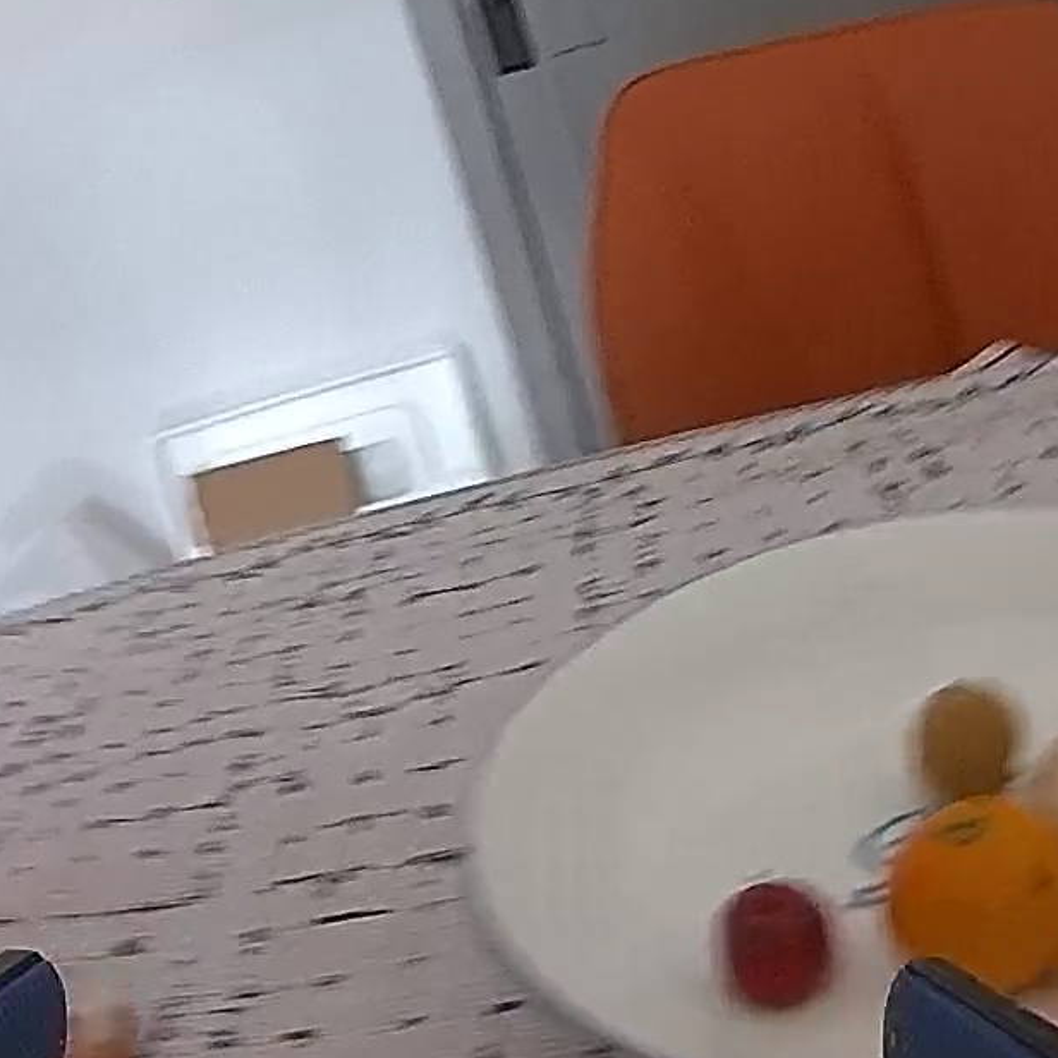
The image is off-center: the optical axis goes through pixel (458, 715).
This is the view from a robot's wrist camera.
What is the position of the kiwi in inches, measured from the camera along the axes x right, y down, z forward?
(4.4, 0.7, 10.7)

